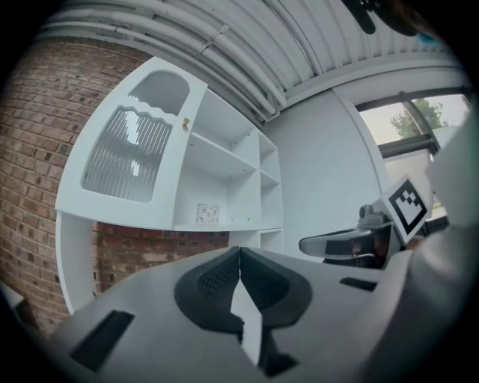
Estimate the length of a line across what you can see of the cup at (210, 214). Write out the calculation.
Real size ≈ 12.8 cm
Endpoints: (197, 214), (219, 215)
Size in pixels = √((219 - 197)² + (215 - 214)²) = 22 px
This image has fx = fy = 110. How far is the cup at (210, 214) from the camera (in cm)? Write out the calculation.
Distance = focal length × real size / size in pixels = 110 × 12.8 / 22 = 64.0 cm
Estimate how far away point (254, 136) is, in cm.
70.5
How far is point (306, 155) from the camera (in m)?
1.047
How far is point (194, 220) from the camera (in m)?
0.569
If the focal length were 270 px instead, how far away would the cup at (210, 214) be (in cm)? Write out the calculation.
Distance = focal length × real size / size in pixels = 270 × 12.8 / 22 = 157.1 cm
